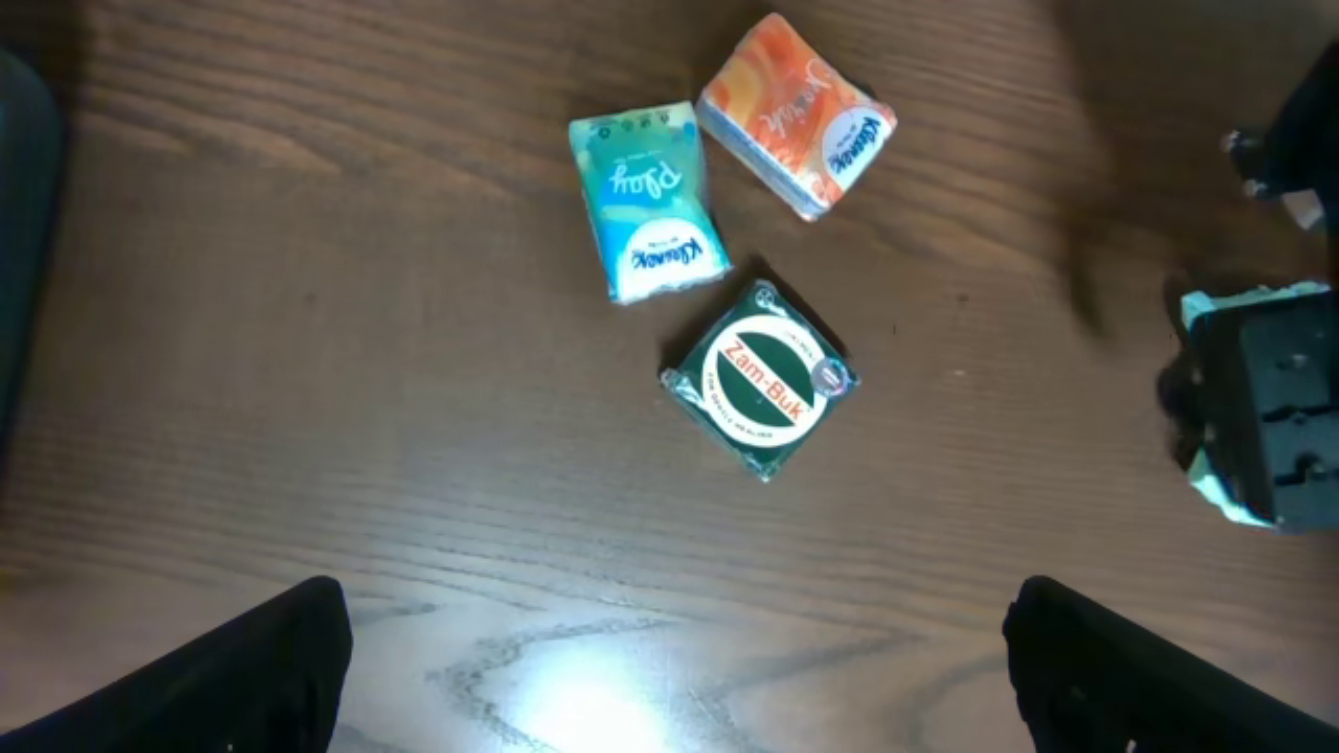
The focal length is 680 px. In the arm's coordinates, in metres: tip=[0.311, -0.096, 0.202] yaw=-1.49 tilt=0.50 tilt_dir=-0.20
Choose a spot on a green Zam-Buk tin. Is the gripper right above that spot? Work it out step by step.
Green Zam-Buk tin: pixel (760, 383)
Where the gripper would land: (603, 462)
Gap right in the picture ≈ 0.065 m
Gap up in the picture ≈ 0.036 m
Picture right, in the arm's axes = (cos(yaw), sin(yaw)) = (cos(-1.49), sin(-1.49)) = (0.081, -0.997)
Picture up, in the arm's axes = (-sin(yaw), cos(yaw)) = (0.997, 0.081)
Move = gap right × picture right + gap up × picture up = 0.065 × (0.081, -0.997) + 0.036 × (0.997, 0.081) = (0.041, -0.062) m
Target = tip + move = (0.311, -0.096) + (0.041, -0.062) = (0.352, -0.158) m
Length of the move = √(0.041² + (-0.062)²) = 0.074 m
Lined up (within 0.02 m)? 0.074 ≥ 0.02, so no
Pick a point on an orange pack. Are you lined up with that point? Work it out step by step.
Orange pack: pixel (806, 128)
Where the gripper would land: (603, 462)
Gap right in the picture ≈ 0.081 m
Gap up in the picture ≈ 0.143 m
Picture right, in the arm's axes = (cos(yaw), sin(yaw)) = (cos(-1.49), sin(-1.49)) = (0.081, -0.997)
Picture up, in the arm's axes = (-sin(yaw), cos(yaw)) = (0.997, 0.081)
Move = gap right × picture right + gap up × picture up = 0.081 × (0.081, -0.997) + 0.143 × (0.997, 0.081) = (0.149, -0.069) m
Target = tip + move = (0.311, -0.096) + (0.149, -0.069) = (0.460, -0.165) m
Length of the move = √(0.149² + (-0.069)²) = 0.164 m
Lined up (within 0.02 m)? 0.164 ≥ 0.02, so no
